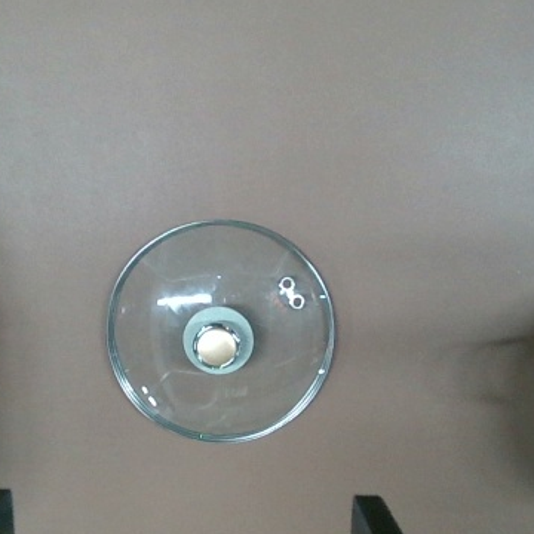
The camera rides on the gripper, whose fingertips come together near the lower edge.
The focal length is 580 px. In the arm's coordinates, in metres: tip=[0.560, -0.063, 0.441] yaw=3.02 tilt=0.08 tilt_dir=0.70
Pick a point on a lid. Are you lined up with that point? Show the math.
Lid: at (220, 328)
Going straight down, the gripper lands at: (232, 310)
Offset right in the picture ≈ -0.011 m
Offset up in the picture ≈ -0.013 m
Picture right, in the arm's axes = (cos(yaw), sin(yaw)) = (cos(3.02), sin(3.02)) = (-0.993, 0.121)
Picture up, in the arm's axes = (-sin(yaw), cos(yaw)) = (-0.121, -0.993)
Move = offset right × picture right + offset up × picture up = -0.011 × (-0.993, 0.121) + (-0.013) × (-0.121, -0.993) = (0.012, 0.012) m
New position = tip + move = (0.560, -0.063) + (0.012, 0.012) = (0.572, -0.051) m
Distance to move = √(0.012² + 0.012²) = 0.017 m
Lined up (within 0.02 m)? 0.017 < 0.02, so yes
